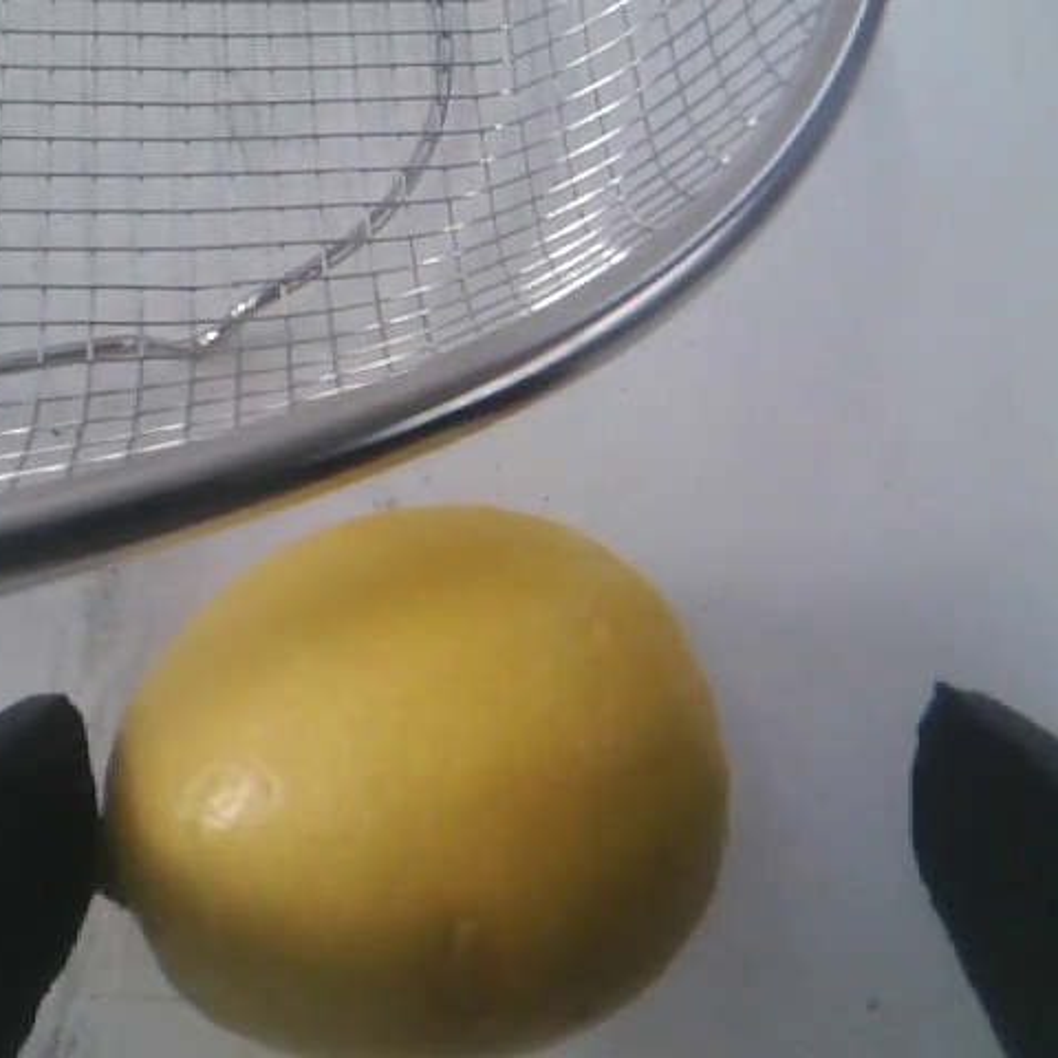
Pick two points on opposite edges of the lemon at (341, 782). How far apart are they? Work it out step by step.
Physical size ≈ 6.1 cm
Endpoints: (109, 782), (726, 782)
Size in pixels = 726 − 109 = 617 px
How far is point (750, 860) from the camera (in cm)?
15.5
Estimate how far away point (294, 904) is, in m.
0.093
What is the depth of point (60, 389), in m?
0.154
